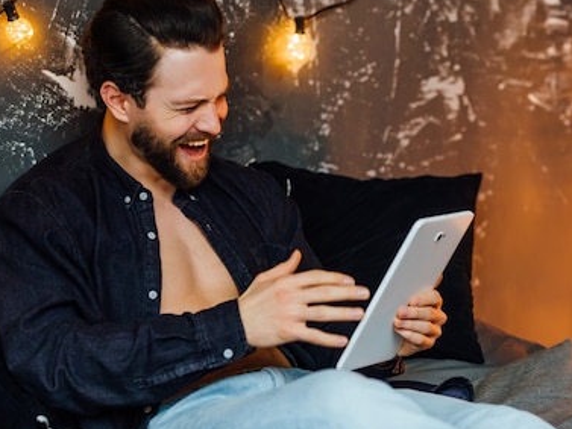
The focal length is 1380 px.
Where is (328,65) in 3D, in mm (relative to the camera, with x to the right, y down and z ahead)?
(94, -330, 3067)

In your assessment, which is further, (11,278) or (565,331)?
(565,331)

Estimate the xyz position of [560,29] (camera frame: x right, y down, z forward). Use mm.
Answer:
(674, -455, 3374)

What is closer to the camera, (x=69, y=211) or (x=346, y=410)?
(x=346, y=410)

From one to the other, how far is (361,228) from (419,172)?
0.52m

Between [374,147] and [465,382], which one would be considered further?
[374,147]

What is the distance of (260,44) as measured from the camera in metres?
2.97

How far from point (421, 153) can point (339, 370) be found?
151 cm

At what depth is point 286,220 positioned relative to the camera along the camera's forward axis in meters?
2.49

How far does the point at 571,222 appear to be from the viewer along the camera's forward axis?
3.47 meters

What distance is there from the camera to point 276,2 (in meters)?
2.98

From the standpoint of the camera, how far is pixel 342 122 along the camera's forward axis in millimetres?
3098

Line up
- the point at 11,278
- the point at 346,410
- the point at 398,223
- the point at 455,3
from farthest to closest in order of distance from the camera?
1. the point at 455,3
2. the point at 398,223
3. the point at 11,278
4. the point at 346,410

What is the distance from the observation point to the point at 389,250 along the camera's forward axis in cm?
269

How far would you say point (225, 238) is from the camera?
91.9 inches

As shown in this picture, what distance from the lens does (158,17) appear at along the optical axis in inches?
87.4

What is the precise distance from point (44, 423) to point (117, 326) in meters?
0.23

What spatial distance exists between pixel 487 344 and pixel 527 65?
2.77 feet

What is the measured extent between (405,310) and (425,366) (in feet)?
1.81

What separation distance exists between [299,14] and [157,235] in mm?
944

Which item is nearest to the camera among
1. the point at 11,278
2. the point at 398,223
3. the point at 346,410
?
the point at 346,410

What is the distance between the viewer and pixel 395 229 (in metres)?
2.73

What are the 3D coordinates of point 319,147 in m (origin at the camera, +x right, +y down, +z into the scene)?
(0.07, -0.15, 3.07)
